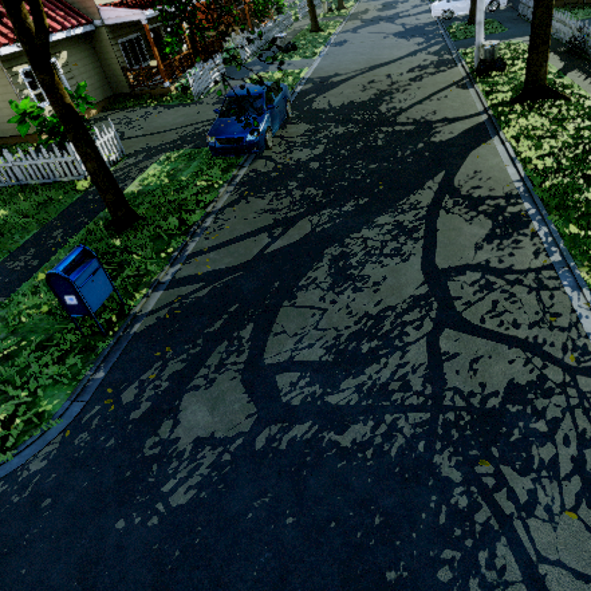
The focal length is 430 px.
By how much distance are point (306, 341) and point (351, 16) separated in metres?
36.1

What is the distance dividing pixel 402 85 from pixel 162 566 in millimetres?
15933

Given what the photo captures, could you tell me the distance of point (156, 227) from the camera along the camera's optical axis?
991 cm

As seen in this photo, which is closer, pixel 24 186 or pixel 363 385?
pixel 363 385

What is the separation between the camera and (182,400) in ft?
19.7

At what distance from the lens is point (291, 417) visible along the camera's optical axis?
5.40 metres

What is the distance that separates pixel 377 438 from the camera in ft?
16.2

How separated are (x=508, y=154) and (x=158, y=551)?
32.2ft

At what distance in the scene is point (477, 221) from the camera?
7.60 metres

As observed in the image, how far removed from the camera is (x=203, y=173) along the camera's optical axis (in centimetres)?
1174

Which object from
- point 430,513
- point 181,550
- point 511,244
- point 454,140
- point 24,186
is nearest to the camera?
point 430,513

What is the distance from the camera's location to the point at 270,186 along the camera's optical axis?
34.3 ft

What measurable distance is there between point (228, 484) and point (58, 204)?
32.2 ft

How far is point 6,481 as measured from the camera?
5675 millimetres

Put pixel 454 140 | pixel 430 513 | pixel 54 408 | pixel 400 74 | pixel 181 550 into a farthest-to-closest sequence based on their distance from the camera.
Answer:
1. pixel 400 74
2. pixel 454 140
3. pixel 54 408
4. pixel 181 550
5. pixel 430 513

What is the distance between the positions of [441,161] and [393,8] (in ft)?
103

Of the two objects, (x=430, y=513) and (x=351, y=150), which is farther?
(x=351, y=150)

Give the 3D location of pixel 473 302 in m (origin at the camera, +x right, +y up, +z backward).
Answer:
(2.64, -0.08, -6.12)

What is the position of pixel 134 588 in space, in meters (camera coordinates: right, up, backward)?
(-1.42, -2.62, -4.45)

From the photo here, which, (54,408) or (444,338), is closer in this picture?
(444,338)

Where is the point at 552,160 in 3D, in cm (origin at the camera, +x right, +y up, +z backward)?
(565, 297, -857)

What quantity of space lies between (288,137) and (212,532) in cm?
1106

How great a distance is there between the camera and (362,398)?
5.36 meters
